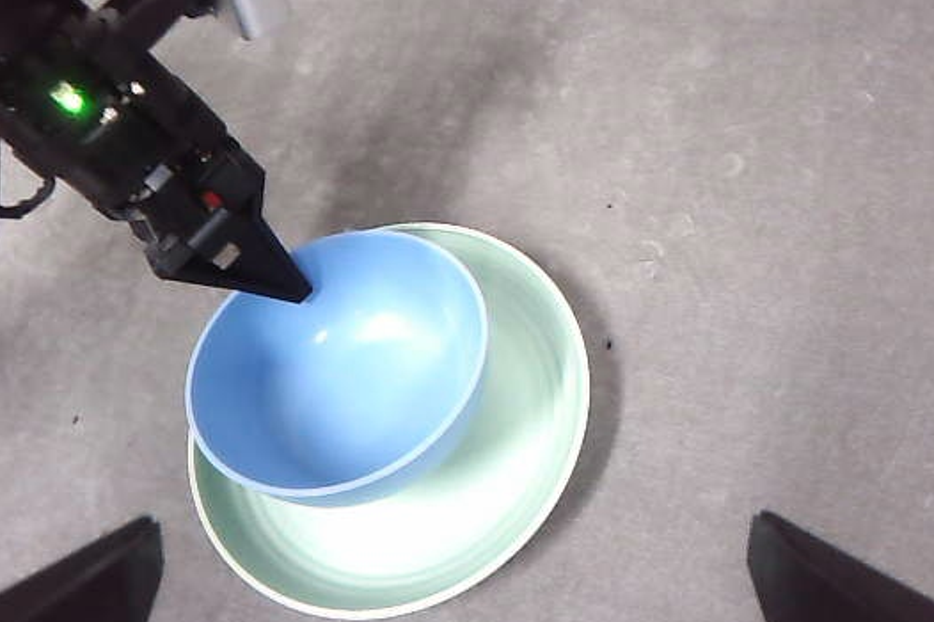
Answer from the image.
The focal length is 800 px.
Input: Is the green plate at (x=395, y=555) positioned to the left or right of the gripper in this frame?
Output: Left.
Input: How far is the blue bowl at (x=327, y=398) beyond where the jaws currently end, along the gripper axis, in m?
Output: 0.258 meters.
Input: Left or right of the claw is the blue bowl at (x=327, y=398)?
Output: Left.
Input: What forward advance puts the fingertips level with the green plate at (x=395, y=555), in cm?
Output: 20.5 centimeters.
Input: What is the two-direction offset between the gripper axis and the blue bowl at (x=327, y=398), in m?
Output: Left 0.064 meters; down 0.096 meters.
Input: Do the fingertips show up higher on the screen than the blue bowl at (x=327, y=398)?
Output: No.
